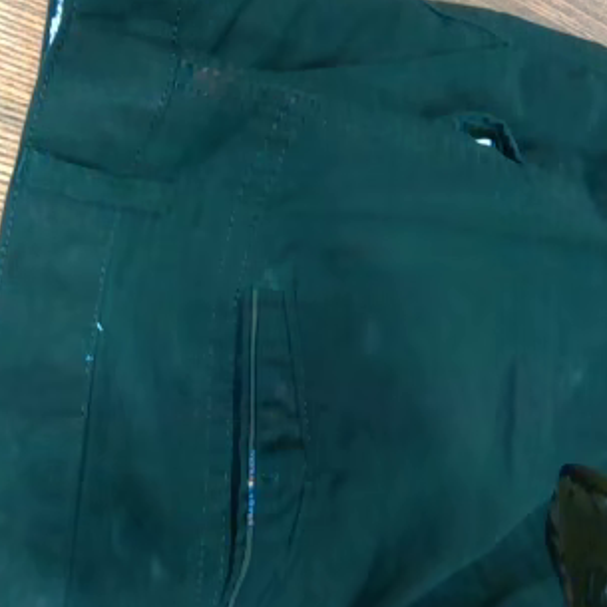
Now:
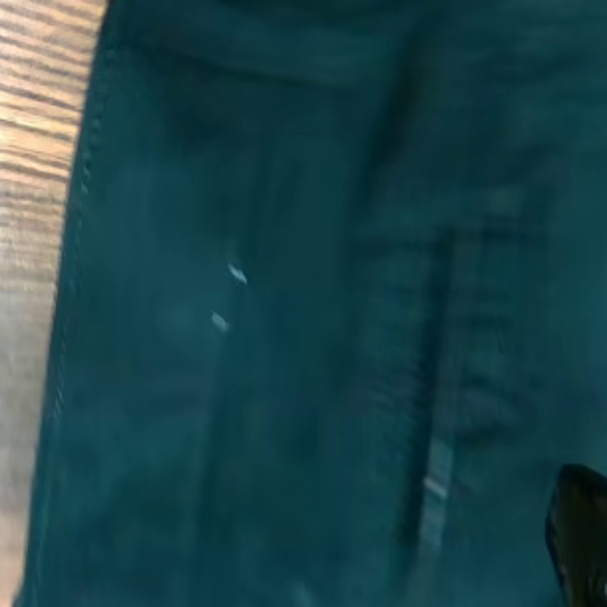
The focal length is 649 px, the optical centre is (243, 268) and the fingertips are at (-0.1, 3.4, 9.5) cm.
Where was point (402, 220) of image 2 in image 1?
[210, 292]
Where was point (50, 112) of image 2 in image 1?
out of view
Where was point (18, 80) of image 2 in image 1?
out of view
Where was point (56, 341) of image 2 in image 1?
out of view
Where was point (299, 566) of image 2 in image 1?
[152, 540]
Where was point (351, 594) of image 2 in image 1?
[192, 565]
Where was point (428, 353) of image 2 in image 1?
[236, 383]
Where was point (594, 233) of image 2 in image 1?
[339, 302]
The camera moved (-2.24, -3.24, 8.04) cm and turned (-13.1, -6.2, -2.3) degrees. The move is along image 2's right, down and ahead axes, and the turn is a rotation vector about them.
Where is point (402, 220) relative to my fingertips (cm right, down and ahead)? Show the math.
In image 1: (210, 292)
Lens distortion: small
Without the rotation = (210, 292) rotated by (13.1, 6.2, 2.3) degrees = (283, 142)
Disparity in x = 283 - 402 = -119 px
Pixels from centre = 283 - 243 = 40 px
Depth = (focal length * move right - pixels from centre * move ahead) / disparity = (649 * (-2.24) - 40 * 8.04) / (-119) = (-1453.76 - 321.6) / (-119) = -1775.36 / (-119) = 14.9 cm
Right of the camera = (x - centre x) * depth / focal length = (402 - 243) * 14.9 / 649 = 3.7 cm
Down from the camera = (y - centre y) * depth / focal length = (220 - 268) * 14.9 / 649 = -1.1 cm
Offset = (right, down, depth) - fingertips = (3.7, -1.1, 14.9) - (-0.1, 3.4, 9.5) = (3.8, -4.5, 5.4) cm
Would the fingertips close on that exact spot? no
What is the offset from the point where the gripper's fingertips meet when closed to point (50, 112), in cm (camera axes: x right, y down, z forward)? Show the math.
In image 1: out of view, so can't triangulate
Depth by eye ~ 12.7 cm
Right of the camera = (x - centre x) * depth / focal length = (50 - 243) * 12.7 / 649 = -3.8 cm
Down from the camera = (y - centre y) * depth / focal length = (112 - 268) * 12.7 / 649 = -3.1 cm
Offset = (right, down, depth) - fingertips = (-3.8, -3.1, 12.7) - (-0.1, 3.4, 9.5) = (-3.7, -6.5, 3.2) cm
Would the fingertips close on that exact spot? no
